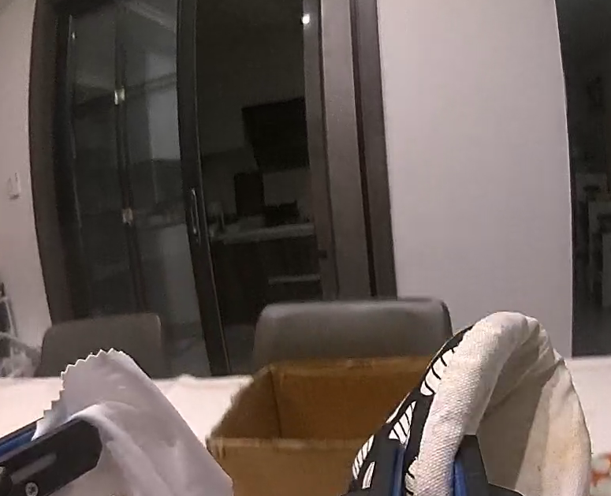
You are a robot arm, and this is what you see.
Relative to the camera, the spot at pixel column 545, row 205 sits at a depth of 1.4 m.
The distance from the camera to the spot at pixel column 581, row 15 minus the distance to the spot at pixel column 370, row 355 comes out to 2.0 m.
Between the spot at pixel column 417, row 235 and the spot at pixel column 81, row 115, the one lying at greater depth is the spot at pixel column 81, row 115.
The camera's distance to the spot at pixel column 251, row 200 comes out to 4.1 m.
The picture puts the spot at pixel column 50, row 72 at a depth of 1.9 m.
Measured point to point, the spot at pixel column 545, row 205 and the spot at pixel column 81, row 115 are 1.9 m apart.
